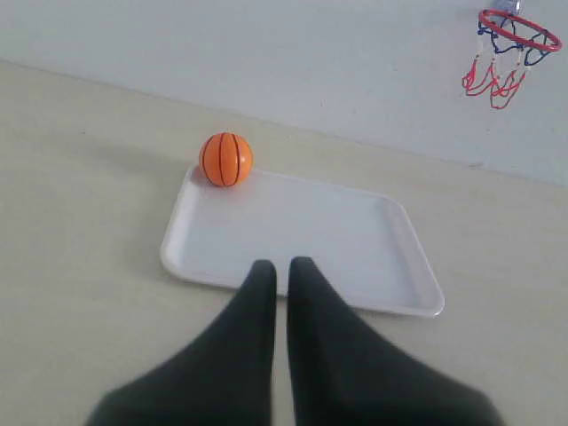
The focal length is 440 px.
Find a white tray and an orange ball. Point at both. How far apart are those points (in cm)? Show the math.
White tray: pixel (302, 234), depth ~ 45.4 cm
Orange ball: pixel (226, 159), depth ~ 47.1 cm
Gap in the image plane ~ 11.4 cm
Depth gap = 47.1 - 45.4 = 1.7 cm
Distance = sqrt(gap in the image plane**2 + depth gap**2) = sqrt(11.4**2 + 1.7**2) = 11.5 cm
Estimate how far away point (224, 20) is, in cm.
60.8
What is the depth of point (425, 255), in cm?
47.3
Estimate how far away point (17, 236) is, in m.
0.365
